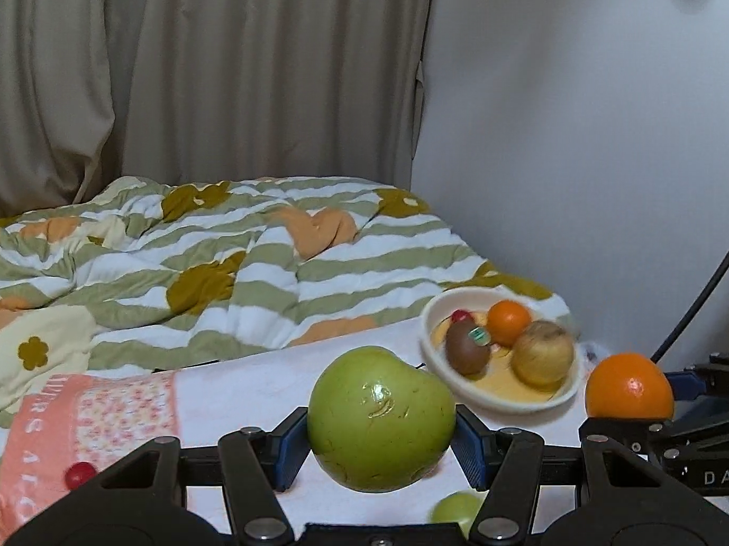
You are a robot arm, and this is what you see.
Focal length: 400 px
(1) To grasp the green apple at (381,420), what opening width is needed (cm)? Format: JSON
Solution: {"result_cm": 5.0}
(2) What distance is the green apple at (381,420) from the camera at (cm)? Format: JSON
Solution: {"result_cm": 12.1}
